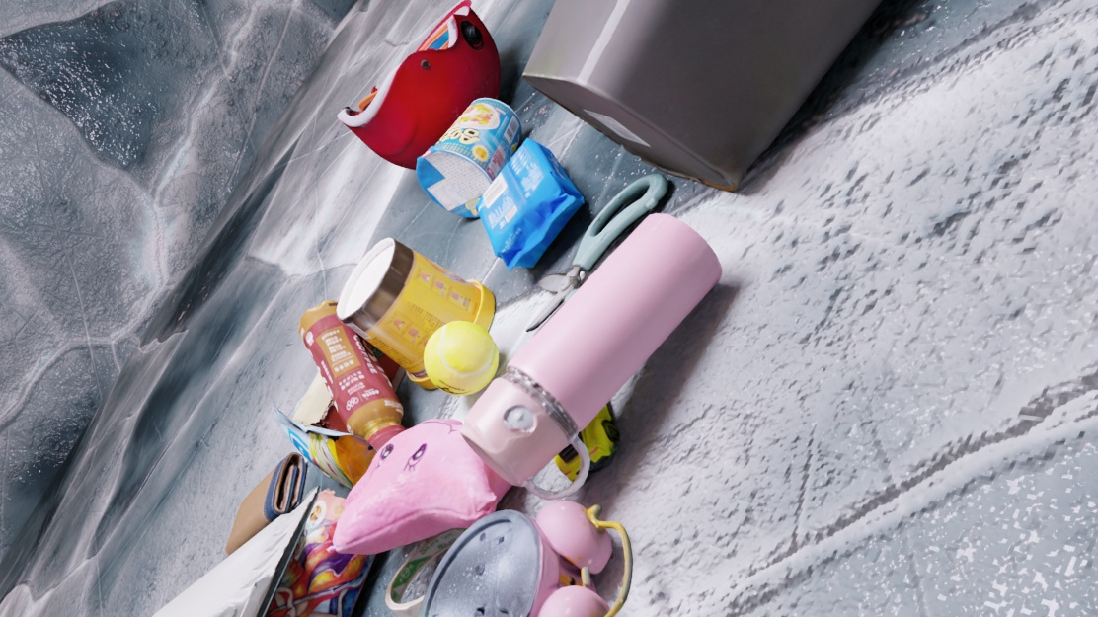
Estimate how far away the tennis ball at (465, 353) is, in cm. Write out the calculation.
Edge pixels: (423, 357), (499, 357)
True span across the view ≈ 6.7 cm
Apparent span = 499 − 423 = 76 px
Focal length ≈ 910 px
Distance = focal length × true span / apparent span = 910 × 6.7 / 76 = 80.2 cm
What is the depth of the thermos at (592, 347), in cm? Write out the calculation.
Edge pixels: (698, 232), (485, 463)
True span across the view ≈ 20.5 cm
Apparent span = √((698 − 485)² + (463 − 232)²) = 314 px
Distance = focal length × true span / apparent span = 910 × 20.5 / 314 = 59.4 cm
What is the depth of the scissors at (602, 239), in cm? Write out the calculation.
Edge pixels: (669, 182), (526, 329)
True span across the view ≈ 16.5 cm
Apparent span = √((669 − 526)² + (329 − 182)²) = 205 px
Distance = focal length × true span / apparent span = 910 × 16.5 / 205 = 73.2 cm
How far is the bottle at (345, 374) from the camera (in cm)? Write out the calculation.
Edge pixels: (317, 305), (385, 443)
True span across the view ≈ 14.9 cm
Apparent span = √((385 − 317)² + (443 − 305)²) = 154 px
Distance = focal length × true span / apparent span = 910 × 14.9 / 154 = 88.0 cm
